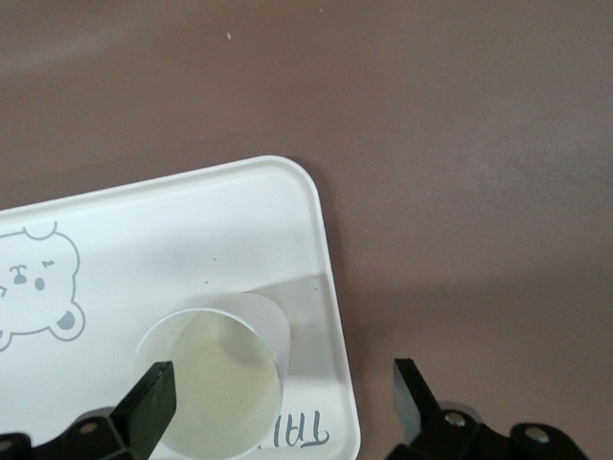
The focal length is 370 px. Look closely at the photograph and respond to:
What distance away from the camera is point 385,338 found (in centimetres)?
25.0

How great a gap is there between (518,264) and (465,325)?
2.06 inches

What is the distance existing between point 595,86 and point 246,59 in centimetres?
22.3

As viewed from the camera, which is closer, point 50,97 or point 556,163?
point 556,163

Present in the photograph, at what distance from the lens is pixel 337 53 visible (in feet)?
0.807

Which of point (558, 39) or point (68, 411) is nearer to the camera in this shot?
point (558, 39)

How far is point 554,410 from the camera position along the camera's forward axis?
23.8 cm

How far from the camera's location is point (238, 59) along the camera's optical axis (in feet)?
0.834

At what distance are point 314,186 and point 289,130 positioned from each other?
1.76 inches

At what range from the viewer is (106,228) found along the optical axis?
0.885 feet

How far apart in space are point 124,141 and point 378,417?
26.5 cm

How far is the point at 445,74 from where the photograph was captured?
0.238m

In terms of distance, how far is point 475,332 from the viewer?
0.242 meters

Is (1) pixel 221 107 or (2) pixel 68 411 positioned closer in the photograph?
(1) pixel 221 107

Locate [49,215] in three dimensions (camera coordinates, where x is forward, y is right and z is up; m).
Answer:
(0.275, -0.194, 0.012)

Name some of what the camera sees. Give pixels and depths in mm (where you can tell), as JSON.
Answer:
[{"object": "cup", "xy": [215, 383]}, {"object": "tray", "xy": [192, 230], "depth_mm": 261}]

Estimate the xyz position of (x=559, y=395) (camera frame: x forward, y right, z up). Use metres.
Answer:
(0.237, 0.162, -0.106)

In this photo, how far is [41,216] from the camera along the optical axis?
27.6 centimetres
